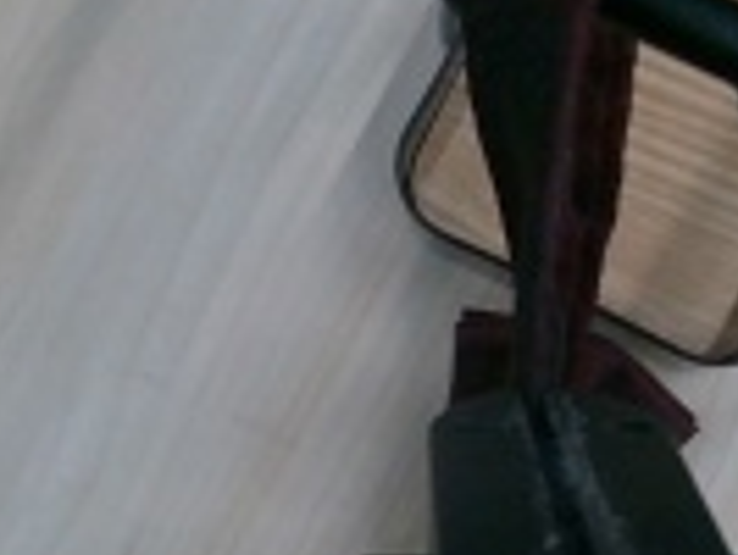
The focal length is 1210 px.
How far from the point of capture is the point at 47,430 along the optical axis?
0.311m

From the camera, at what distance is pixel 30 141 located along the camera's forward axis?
321 mm

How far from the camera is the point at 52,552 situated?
1.006ft

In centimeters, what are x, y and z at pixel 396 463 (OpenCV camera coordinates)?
(0.7, 4.7, 30.3)

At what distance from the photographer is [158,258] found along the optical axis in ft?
1.032

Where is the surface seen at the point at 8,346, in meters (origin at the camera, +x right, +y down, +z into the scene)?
(-0.092, 0.019, 0.315)

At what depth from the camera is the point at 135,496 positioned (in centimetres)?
30.7

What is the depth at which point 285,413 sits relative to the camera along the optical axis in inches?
12.07

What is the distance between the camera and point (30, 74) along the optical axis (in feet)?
1.062

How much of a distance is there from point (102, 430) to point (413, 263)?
0.090 m

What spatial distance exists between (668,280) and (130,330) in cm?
13.6

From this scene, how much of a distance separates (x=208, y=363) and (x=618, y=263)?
0.349 feet

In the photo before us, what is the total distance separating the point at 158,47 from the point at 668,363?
154 mm

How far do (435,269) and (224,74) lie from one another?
7.4cm

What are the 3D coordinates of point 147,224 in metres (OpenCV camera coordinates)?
(-0.056, -0.013, 0.316)

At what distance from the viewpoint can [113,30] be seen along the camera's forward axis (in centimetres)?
32.3

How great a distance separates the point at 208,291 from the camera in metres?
0.312

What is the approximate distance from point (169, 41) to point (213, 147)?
0.098ft
